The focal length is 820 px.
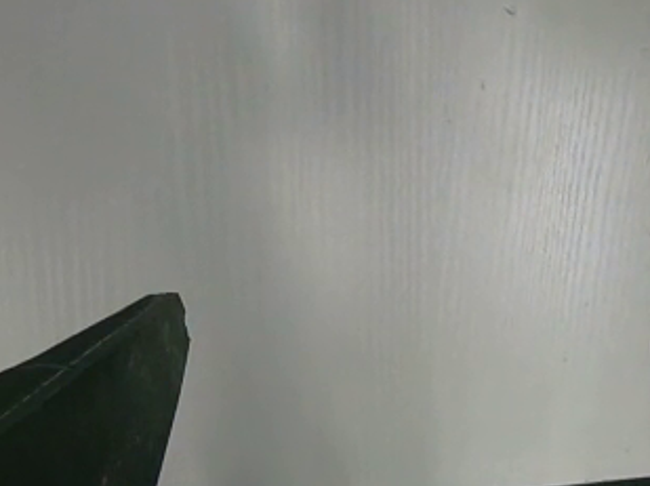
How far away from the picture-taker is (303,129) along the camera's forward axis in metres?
0.314

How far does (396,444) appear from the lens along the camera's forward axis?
0.364m

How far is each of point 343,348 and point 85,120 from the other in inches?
5.32

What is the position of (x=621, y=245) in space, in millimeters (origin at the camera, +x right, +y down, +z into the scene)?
(130, 1, 348)

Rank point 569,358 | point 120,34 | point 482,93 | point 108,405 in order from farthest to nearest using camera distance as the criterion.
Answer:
point 569,358 > point 482,93 > point 120,34 > point 108,405

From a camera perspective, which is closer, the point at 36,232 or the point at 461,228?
the point at 36,232

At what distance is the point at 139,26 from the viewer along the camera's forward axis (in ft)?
0.966

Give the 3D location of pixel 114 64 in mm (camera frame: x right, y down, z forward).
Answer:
(-74, -63, 297)

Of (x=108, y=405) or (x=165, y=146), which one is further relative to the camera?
(x=165, y=146)

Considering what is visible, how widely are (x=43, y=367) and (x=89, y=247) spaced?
8.30 inches

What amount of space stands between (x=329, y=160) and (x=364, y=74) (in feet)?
0.117

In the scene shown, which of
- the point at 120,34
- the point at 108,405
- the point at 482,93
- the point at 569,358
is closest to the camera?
the point at 108,405

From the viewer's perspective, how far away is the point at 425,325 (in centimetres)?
34.8

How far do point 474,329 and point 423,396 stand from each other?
0.122 feet

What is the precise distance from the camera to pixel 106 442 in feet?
0.389

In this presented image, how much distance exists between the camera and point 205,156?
1.024 feet

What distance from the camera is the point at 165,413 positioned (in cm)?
14.4

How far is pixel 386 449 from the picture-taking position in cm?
36.4

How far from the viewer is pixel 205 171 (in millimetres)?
314

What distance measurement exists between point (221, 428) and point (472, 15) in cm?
19.5

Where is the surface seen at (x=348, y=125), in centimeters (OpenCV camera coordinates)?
(0.9, -4.5, 31.5)

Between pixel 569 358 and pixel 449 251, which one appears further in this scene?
pixel 569 358

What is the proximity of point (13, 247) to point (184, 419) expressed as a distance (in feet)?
0.315
